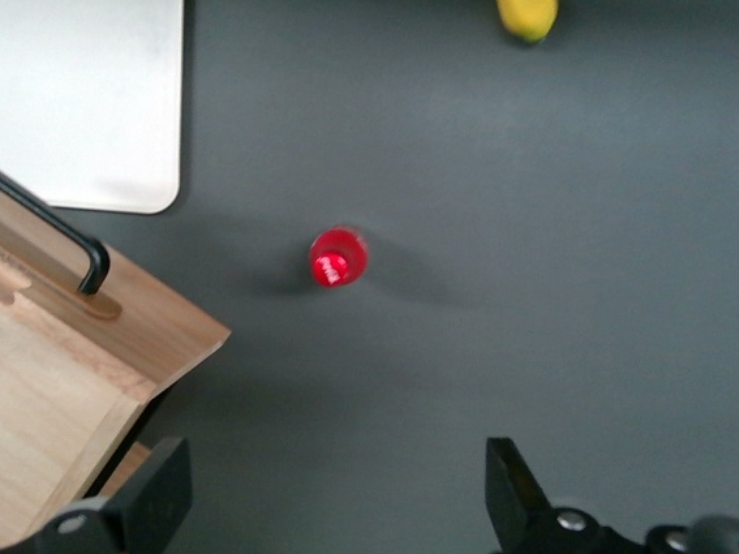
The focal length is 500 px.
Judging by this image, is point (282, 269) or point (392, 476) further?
point (392, 476)

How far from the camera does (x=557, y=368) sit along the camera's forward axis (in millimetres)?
591

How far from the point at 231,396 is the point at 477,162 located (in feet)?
1.294

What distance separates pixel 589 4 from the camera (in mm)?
529

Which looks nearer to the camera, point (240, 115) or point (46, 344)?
point (46, 344)

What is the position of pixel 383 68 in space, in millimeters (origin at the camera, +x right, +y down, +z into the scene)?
(15, -226, 540)

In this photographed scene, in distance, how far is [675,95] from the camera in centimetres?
54.3

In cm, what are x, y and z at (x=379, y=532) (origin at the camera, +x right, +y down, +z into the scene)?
(1.3, 31.9, 62.4)

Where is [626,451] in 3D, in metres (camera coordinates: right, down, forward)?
(0.311, 0.212, 0.607)

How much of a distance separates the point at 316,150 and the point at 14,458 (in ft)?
1.270

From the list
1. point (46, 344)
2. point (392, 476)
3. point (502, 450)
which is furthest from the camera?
point (392, 476)

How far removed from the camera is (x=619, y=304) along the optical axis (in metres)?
0.579

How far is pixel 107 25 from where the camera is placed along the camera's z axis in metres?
0.533

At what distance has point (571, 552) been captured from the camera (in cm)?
8.7

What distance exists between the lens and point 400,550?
0.628 metres

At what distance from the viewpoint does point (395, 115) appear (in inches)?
21.57

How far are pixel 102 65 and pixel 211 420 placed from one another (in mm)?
421

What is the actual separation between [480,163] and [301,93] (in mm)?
210

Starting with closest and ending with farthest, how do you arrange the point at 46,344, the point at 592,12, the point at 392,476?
the point at 46,344 < the point at 592,12 < the point at 392,476

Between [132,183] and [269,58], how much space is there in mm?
207

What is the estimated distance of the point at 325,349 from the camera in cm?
58.9

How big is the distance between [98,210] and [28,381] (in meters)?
0.309
